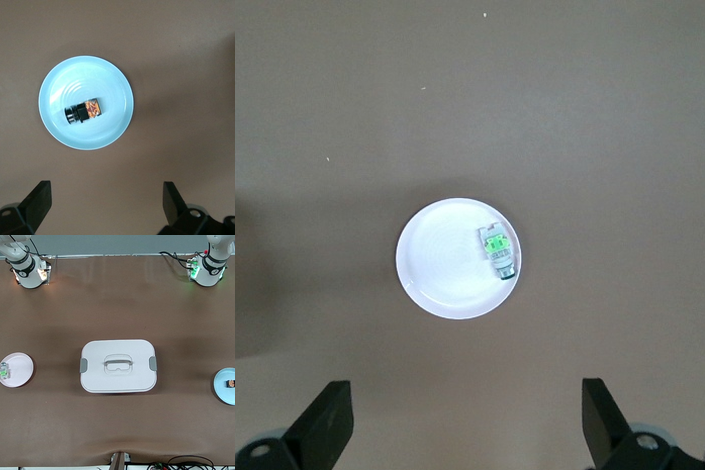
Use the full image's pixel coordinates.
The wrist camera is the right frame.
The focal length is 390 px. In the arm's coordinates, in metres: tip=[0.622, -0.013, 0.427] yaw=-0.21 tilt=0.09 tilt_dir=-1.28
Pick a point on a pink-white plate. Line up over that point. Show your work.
Pink-white plate: at (440, 278)
Spot straight below the gripper: (469, 228)
Error right in the picture ≈ -0.046 m
Error up in the picture ≈ -0.076 m
Picture right, in the arm's axes = (cos(yaw), sin(yaw)) = (cos(-0.21), sin(-0.21)) = (0.978, -0.208)
Picture up, in the arm's axes = (-sin(yaw), cos(yaw)) = (0.208, 0.978)
Move = error right · picture right + error up · picture up = -0.046 · (0.978, -0.208) + (-0.076) · (0.208, 0.978) = (-0.061, -0.065) m
New position = tip + move = (0.622, -0.013) + (-0.061, -0.065) = (0.561, -0.078) m
Length of the move = √((-0.061)² + (-0.065)²) = 0.089 m
Lined up already (within 0.02 m)? 0.089 ≥ 0.02, so no
